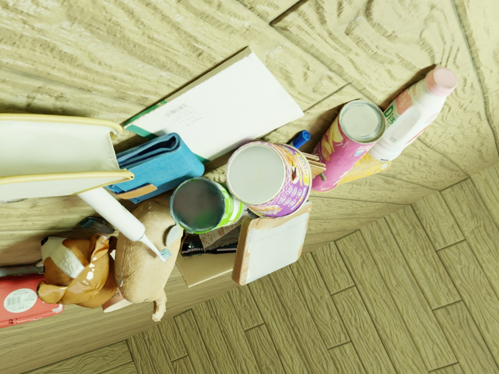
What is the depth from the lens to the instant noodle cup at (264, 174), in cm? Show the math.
Opposite edges: (225, 177), (313, 177)
Real size parallel to the image plane: about 12.0 cm
Size in pixels = 313 - 225 = 88 px
Focal length: about 510 px
Depth = focal length * real size / size in pixels = 510 * 12.0 / 88 = 69.5 cm
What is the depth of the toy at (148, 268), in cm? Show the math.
Opposite edges: (161, 197), (136, 303)
Real size parallel to the image plane: about 16.6 cm
Size in pixels = sqrt((161 - 136)^2 + (303 - 197)^2) = 109 px
Depth = focal length * real size / size in pixels = 510 * 16.6 / 109 = 77.7 cm
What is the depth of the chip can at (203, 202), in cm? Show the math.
Opposite edges: (169, 208), (246, 208)
Real size parallel to the image plane: about 10.8 cm
Size in pixels = 246 - 169 = 77 px
Depth = focal length * real size / size in pixels = 510 * 10.8 / 77 = 71.5 cm
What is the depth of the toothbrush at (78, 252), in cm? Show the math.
Opposite edges: (41, 253), (114, 249)
Real size parallel to the image plane: about 12.7 cm
Size in pixels = sqrt((114 - 41)^2 + (253 - 249)^2) = 73 px
Depth = focal length * real size / size in pixels = 510 * 12.7 / 73 = 88.7 cm
